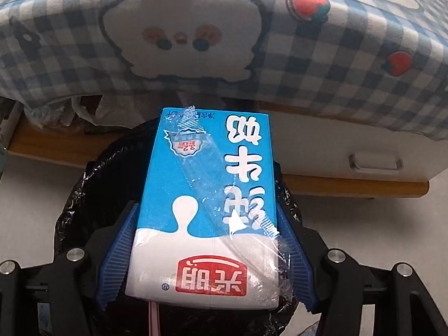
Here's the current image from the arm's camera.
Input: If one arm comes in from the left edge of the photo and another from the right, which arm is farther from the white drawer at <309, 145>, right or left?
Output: left
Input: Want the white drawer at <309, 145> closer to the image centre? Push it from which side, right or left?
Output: right
